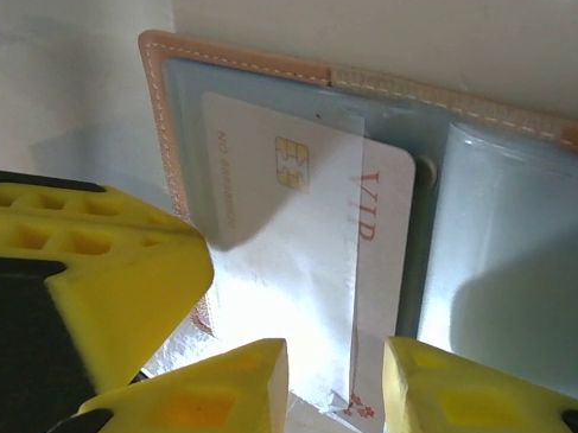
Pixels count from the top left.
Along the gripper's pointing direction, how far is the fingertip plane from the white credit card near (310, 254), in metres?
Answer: 0.022 m
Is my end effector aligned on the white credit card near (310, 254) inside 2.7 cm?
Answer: yes
